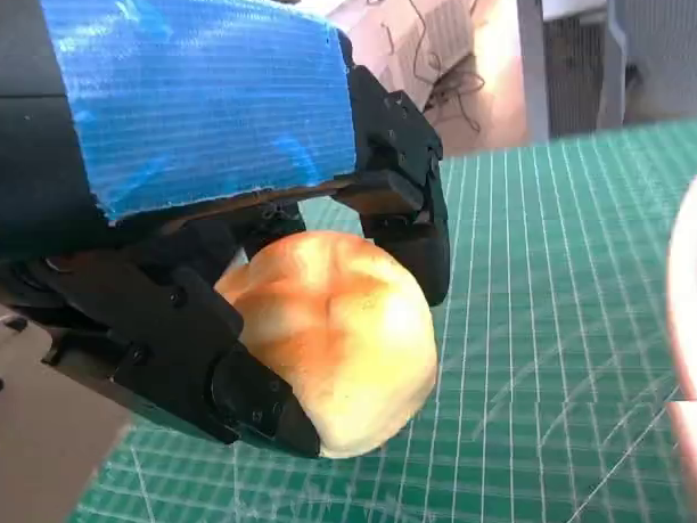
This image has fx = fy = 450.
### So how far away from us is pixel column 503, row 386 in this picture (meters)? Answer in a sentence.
Seen from the camera, pixel column 503, row 386 lies at a depth of 0.178 meters.

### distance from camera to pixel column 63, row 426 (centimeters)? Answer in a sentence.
The distance from the camera to pixel column 63, row 426 is 120.9 centimeters.

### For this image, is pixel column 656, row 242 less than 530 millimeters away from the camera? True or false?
True

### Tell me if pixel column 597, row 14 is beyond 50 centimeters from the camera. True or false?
True

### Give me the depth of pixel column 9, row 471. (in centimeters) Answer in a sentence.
The estimated depth of pixel column 9, row 471 from the camera is 114.2 centimeters.

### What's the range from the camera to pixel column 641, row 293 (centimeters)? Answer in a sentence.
The distance between the lens and pixel column 641, row 293 is 19.4 centimeters.

